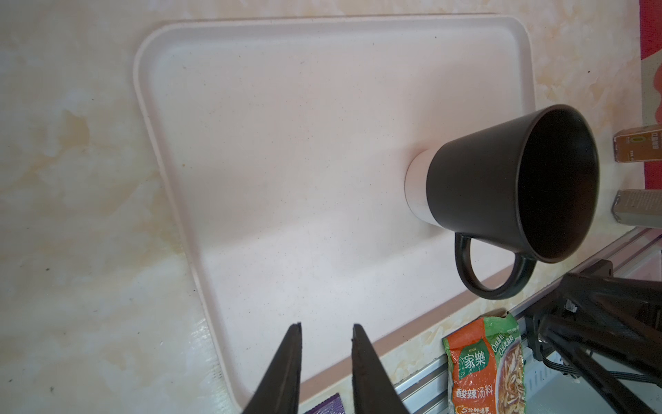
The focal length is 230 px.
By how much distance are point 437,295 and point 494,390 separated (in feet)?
0.399

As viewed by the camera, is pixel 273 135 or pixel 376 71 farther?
pixel 376 71

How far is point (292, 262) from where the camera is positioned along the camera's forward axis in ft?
0.613

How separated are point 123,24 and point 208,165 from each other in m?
0.093

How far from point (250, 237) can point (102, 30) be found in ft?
0.494

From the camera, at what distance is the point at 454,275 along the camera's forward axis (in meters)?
0.250

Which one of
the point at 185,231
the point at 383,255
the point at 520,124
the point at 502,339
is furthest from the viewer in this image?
the point at 502,339

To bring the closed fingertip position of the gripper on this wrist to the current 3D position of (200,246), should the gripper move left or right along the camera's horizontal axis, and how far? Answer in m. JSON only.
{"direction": "left", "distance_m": 0.089}

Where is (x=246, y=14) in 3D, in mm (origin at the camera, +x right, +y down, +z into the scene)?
(-59, -128, 168)

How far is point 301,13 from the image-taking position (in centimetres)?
18.2

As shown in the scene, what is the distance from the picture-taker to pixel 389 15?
0.209 m

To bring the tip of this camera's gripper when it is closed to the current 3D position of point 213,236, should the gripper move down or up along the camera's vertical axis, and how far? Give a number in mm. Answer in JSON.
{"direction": "up", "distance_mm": 28}

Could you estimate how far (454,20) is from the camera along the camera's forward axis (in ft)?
0.762

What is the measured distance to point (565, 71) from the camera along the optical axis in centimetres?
30.4

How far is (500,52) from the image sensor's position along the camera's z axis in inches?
10.10

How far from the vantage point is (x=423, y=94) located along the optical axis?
0.732ft

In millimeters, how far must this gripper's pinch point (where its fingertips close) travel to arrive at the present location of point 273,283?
97

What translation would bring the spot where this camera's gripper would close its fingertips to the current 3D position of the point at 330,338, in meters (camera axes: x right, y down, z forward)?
(0.003, 0.061, 0.108)

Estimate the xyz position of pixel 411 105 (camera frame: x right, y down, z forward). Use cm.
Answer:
(8.1, -8.7, 21.9)

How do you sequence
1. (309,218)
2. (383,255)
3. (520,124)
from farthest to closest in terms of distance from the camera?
(383,255) → (309,218) → (520,124)

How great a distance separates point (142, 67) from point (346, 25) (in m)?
0.154

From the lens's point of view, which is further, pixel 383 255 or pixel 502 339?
pixel 502 339

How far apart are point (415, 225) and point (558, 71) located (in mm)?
288

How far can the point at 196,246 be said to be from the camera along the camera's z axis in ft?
0.532

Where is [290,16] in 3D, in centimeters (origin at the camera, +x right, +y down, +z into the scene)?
(-2.8, -13.5, 17.9)

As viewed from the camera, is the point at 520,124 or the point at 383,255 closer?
the point at 520,124

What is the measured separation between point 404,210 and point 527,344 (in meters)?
0.272
